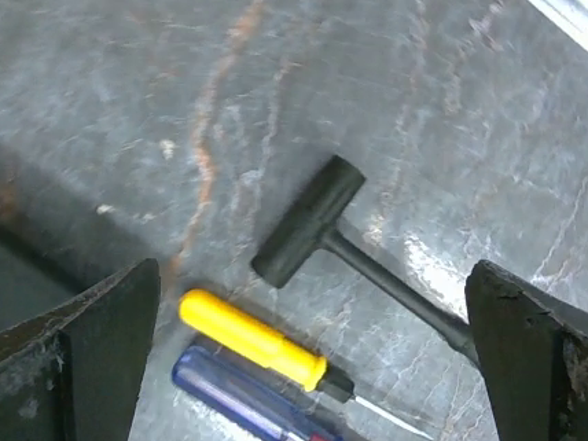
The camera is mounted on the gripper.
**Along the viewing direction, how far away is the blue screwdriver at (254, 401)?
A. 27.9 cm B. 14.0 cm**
A. 27.9 cm

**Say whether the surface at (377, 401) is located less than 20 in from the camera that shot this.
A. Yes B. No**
A. Yes

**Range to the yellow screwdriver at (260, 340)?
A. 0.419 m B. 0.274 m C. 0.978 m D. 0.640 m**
B. 0.274 m

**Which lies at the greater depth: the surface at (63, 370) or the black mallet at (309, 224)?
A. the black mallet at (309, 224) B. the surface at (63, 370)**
A. the black mallet at (309, 224)

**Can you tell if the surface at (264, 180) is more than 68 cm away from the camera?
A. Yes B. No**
B. No

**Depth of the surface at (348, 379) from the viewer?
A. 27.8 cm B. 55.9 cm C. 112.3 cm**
A. 27.8 cm

